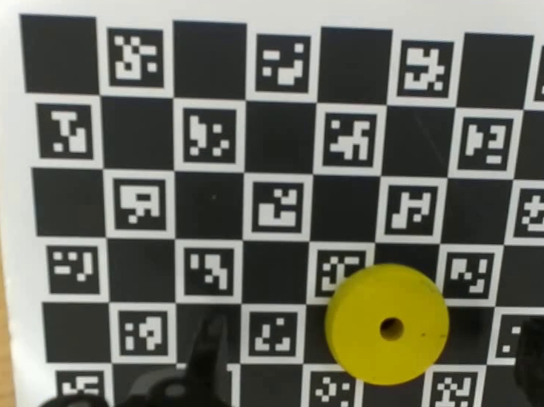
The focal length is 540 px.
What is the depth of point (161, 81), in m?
0.146
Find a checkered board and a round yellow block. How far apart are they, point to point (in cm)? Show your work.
Checkered board: at (257, 144), depth ~ 15.1 cm
Round yellow block: at (385, 314), depth ~ 15.8 cm
Difference across the image ~ 6.1 cm
Depth difference = 15.8 - 15.1 = 0.7 cm
Total distance = sqrt(difference across the image**2 + depth difference**2) = sqrt(6.1**2 + 0.7**2) = 6.1 cm
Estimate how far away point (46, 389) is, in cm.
16.9
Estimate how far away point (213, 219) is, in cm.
15.7
